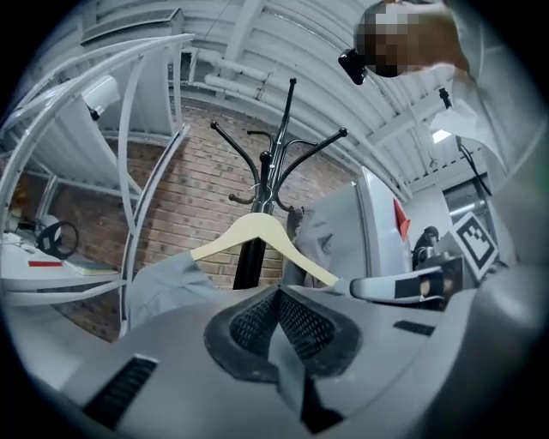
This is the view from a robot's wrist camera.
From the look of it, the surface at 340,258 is 42.9 cm from the camera.
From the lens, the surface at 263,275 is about 79.1 cm away.
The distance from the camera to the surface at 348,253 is 40.5 cm.
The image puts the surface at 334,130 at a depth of 117.8 cm.
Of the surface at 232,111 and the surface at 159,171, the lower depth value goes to the surface at 159,171.
